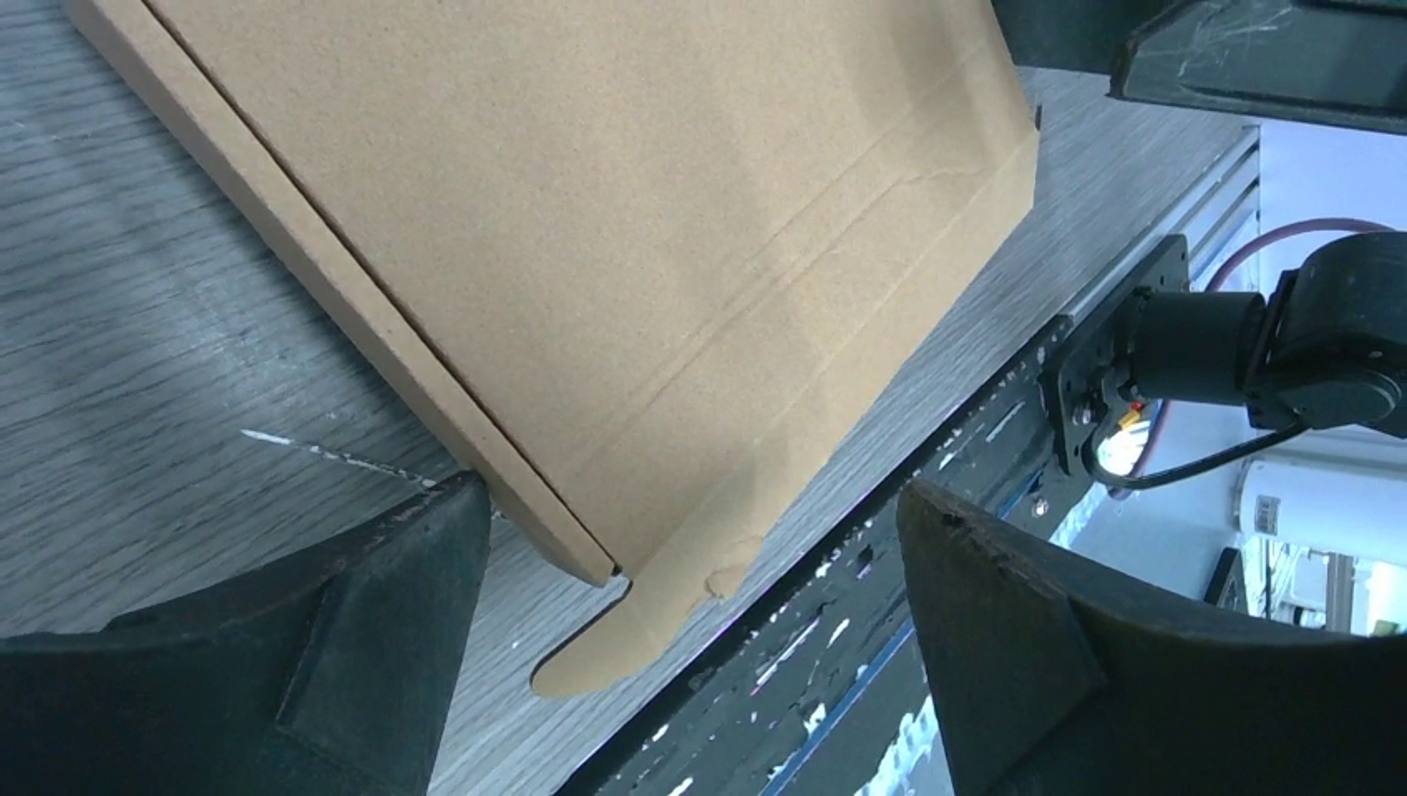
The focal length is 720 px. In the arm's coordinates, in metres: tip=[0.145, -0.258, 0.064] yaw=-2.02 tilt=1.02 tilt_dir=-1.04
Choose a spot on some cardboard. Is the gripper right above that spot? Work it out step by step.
Cardboard: at (637, 216)
Going straight down, the gripper lands at: (680, 485)
Offset right in the image ≈ -0.007 m
Offset up in the image ≈ 0.056 m
Image right, in the arm's axes = (cos(yaw), sin(yaw)) = (cos(-2.02), sin(-2.02)) = (-0.434, -0.901)
Image up, in the arm's axes = (-sin(yaw), cos(yaw)) = (0.901, -0.434)
Move = offset right × image right + offset up × image up = -0.007 × (-0.434, -0.901) + 0.056 × (0.901, -0.434) = (0.053, -0.018) m
Target = tip + move = (0.145, -0.258) + (0.053, -0.018) = (0.198, -0.276) m
Distance to move = √(0.053² + (-0.018)²) = 0.056 m
Lined up (within 0.02 m)? 0.056 ≥ 0.02, so no
